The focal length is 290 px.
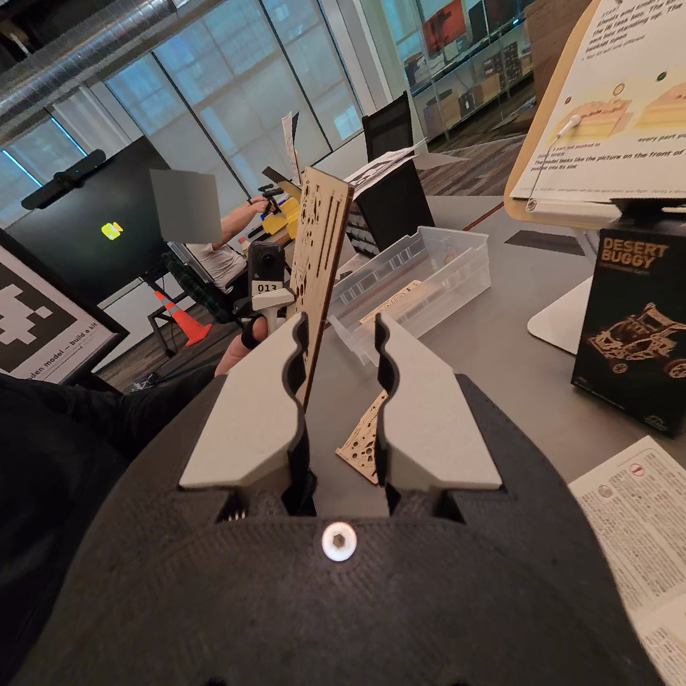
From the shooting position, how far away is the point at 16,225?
2.845 meters

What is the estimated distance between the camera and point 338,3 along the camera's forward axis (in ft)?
12.809

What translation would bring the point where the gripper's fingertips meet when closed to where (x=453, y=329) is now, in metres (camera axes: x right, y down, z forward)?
(0.195, -0.009, 0.357)

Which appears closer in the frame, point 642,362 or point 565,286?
point 642,362

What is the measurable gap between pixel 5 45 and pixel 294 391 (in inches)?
214.57

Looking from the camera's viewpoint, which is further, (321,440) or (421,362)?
(321,440)

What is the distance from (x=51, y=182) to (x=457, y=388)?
4046mm

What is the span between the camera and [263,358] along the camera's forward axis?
0.100 metres

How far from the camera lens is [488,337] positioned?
45.8 centimetres

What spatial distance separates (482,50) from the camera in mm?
4120

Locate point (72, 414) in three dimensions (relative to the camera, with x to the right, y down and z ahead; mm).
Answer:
(-364, 96, 387)

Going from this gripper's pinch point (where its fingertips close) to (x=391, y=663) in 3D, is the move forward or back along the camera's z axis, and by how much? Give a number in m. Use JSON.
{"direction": "back", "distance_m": 0.115}

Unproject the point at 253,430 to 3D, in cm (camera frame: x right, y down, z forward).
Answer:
(-2.3, 2.2, 7.4)

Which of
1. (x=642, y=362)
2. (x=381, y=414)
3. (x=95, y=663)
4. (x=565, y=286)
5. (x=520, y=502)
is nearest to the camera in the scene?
(x=95, y=663)

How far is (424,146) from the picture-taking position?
4.766 meters

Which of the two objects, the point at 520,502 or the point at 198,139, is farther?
the point at 198,139

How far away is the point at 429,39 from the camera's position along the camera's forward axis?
4034 mm

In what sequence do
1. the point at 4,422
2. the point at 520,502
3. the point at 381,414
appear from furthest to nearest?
the point at 4,422, the point at 381,414, the point at 520,502

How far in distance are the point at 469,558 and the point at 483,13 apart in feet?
20.448

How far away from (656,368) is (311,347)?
11.52 inches

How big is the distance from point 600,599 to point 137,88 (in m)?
5.672

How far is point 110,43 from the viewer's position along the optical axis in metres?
2.998

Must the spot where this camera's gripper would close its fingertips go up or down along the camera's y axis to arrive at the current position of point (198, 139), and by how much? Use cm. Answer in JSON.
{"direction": "up", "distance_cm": 291.1}

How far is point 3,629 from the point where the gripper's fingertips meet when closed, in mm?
326

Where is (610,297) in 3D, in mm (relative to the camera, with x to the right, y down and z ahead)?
(240, -41, 258)

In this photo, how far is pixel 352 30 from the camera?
3991 mm

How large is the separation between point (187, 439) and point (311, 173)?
7.69 inches
